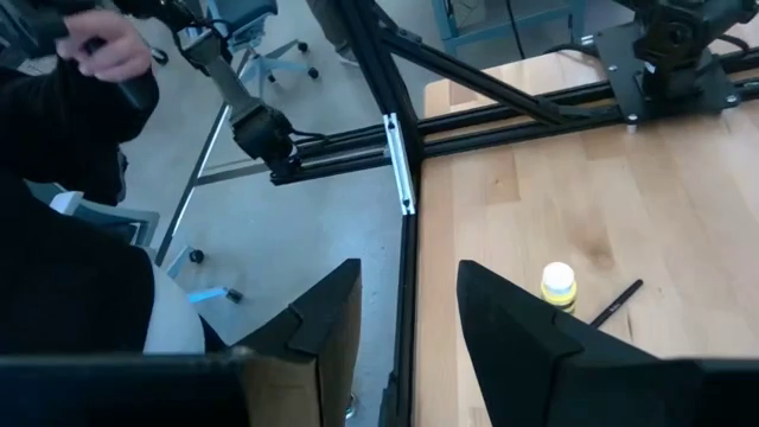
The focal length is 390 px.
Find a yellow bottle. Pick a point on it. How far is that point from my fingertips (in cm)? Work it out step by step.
Where the fingertips would meet: pixel (415, 277), depth ≈ 10.9 cm
Yellow bottle: pixel (557, 285), depth ≈ 35.9 cm
Forward = object depth - fingertip depth = 35.9 - 10.9 = 25.0 cm
Right of the fingertips ≈ 15.8 cm
Down from the fingertips ≈ 5.0 cm
Total distance = √(forward² + right² + down²) = √(25.0² + 15.8² + 5.0²) = 30.0 cm
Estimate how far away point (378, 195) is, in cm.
176.6
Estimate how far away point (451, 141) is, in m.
0.62
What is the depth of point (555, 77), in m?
0.63
